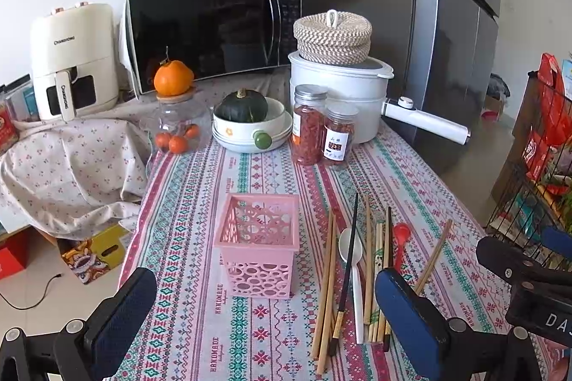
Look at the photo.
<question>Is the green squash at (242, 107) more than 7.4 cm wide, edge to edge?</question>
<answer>yes</answer>
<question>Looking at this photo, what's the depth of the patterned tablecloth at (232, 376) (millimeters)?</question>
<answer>215 mm.</answer>
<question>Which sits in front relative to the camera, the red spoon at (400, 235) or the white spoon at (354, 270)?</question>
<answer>That's the white spoon.</answer>
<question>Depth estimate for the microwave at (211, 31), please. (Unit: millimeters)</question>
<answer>523 mm from the camera.</answer>
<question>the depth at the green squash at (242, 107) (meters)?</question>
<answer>I'd estimate 0.493 m.</answer>
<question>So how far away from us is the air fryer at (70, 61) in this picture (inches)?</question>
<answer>About 16.2 in.</answer>
